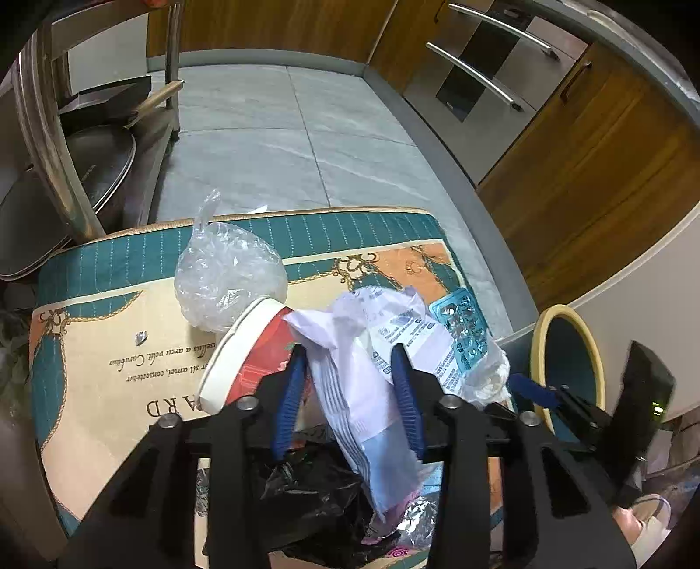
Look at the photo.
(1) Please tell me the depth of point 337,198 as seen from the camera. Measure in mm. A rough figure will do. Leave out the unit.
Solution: 643
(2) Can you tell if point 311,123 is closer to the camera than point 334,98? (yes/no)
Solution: Yes
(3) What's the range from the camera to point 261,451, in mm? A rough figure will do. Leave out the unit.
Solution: 60
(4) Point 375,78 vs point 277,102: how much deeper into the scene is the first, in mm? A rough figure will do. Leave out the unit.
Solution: 282
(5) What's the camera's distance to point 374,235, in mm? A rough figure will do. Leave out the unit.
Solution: 294
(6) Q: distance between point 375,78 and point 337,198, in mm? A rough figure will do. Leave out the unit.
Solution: 998
